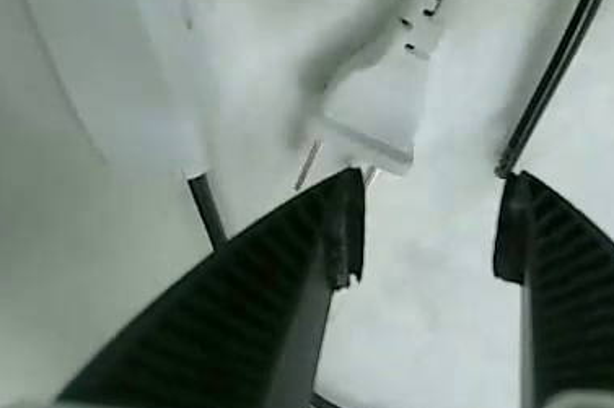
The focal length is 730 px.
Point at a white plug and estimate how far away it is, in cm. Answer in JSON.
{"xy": [372, 111], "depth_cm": 14.4}
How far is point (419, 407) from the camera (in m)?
0.188
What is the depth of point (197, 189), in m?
0.154
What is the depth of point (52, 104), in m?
0.151
